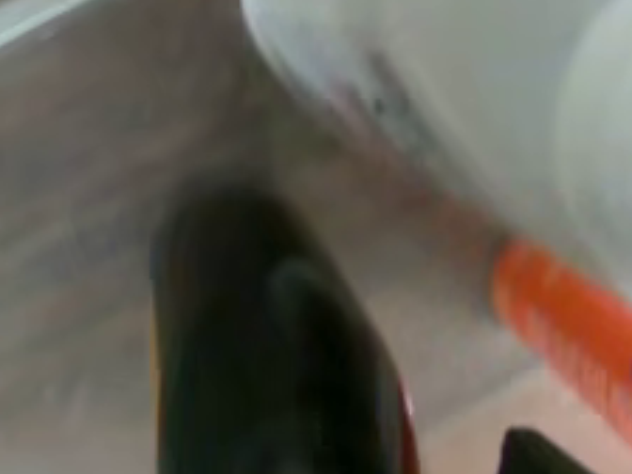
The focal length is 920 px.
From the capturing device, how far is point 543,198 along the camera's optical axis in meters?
0.074

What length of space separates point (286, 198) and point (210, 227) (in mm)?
21

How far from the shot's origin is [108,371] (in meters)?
0.182

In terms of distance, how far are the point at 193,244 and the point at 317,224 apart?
3.0 cm

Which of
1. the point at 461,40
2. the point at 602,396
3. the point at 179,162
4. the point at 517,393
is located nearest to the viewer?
the point at 461,40

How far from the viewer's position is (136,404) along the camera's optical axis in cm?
18.6

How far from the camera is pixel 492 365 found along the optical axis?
0.199 metres

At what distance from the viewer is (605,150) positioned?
0.217 feet

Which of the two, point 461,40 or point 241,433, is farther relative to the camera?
point 241,433

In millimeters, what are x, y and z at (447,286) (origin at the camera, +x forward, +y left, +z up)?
(191, -26, -10)

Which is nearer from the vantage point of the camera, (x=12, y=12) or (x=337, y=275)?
(x=12, y=12)

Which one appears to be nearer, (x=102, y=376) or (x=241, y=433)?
(x=241, y=433)

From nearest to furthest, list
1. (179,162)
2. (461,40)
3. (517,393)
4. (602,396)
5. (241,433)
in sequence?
(461,40), (241,433), (602,396), (179,162), (517,393)

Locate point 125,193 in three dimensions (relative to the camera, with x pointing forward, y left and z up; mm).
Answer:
(172, 36, 8)

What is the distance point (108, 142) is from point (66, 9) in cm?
2.6

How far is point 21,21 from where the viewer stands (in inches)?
6.27

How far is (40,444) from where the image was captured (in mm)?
184

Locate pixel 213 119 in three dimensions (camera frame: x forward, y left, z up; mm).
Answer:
(171, 20, 22)

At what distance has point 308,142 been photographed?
17.6cm

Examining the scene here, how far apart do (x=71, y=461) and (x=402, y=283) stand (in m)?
0.076

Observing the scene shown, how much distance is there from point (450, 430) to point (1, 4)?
0.126 metres

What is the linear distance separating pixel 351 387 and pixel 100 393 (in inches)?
3.27

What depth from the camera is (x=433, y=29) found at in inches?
2.92
